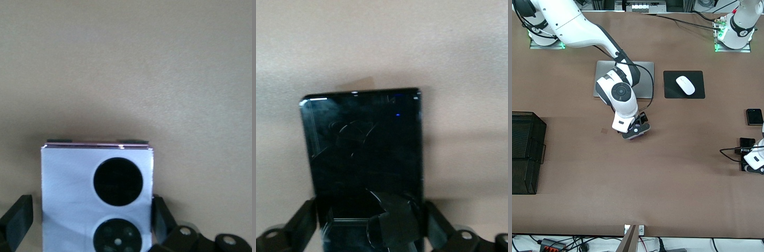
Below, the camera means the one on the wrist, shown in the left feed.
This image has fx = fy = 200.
The camera is separated from the pinkish-white phone @ column 96, row 197 by 0.132 meters.
Laterally, the pinkish-white phone @ column 96, row 197 lies away from the gripper tips by 0.003 meters right.
